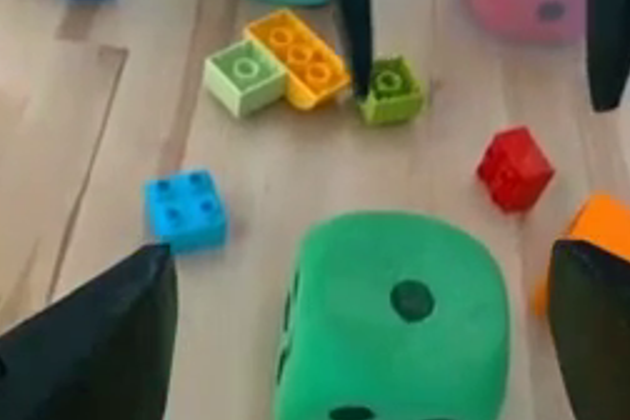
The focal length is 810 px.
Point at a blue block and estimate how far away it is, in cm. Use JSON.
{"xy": [186, 213], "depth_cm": 38.0}
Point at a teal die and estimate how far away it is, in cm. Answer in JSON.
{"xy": [398, 316], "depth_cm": 29.6}
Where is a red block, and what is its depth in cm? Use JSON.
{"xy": [516, 166], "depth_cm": 41.3}
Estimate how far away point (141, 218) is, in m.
0.397
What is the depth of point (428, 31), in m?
0.514
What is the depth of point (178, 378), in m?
0.350
